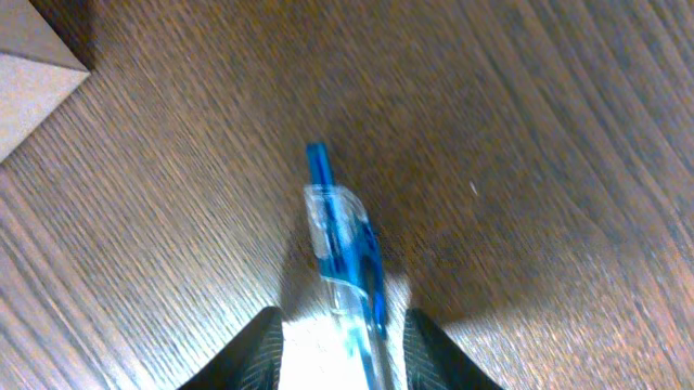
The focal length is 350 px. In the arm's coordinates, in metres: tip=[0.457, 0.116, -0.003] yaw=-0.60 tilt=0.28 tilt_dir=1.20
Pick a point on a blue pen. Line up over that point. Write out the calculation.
Blue pen: at (343, 237)
Where the gripper would land: (343, 322)
Error right in the picture ≈ 0.000 m
Error up in the picture ≈ 0.024 m
Picture right, in the arm's axes = (cos(yaw), sin(yaw)) = (cos(-0.60), sin(-0.60)) = (0.825, -0.565)
Picture up, in the arm's axes = (-sin(yaw), cos(yaw)) = (0.565, 0.825)
Move = error right × picture right + error up × picture up = 0.000 × (0.825, -0.565) + 0.024 × (0.565, 0.825) = (0.014, 0.020) m
Target = tip + move = (0.457, 0.116) + (0.014, 0.020) = (0.471, 0.136) m
Distance to move = √(0.014² + 0.020²) = 0.024 m
Lined up to begin with (within 0.02 m)? 0.024 ≥ 0.02, so no
